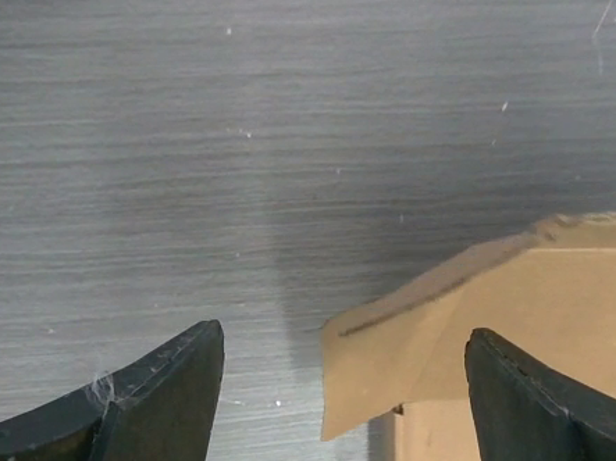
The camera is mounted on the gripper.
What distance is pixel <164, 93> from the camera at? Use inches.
Looks like 15.1 inches.
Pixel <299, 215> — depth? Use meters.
0.383 meters, roughly.
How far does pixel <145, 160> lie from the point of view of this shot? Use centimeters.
Approximately 38.1 centimeters.
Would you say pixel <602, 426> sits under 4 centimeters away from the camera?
No
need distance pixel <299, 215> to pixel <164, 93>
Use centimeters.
About 12.3 centimeters apart.
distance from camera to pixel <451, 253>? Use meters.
It's 0.386 meters away.
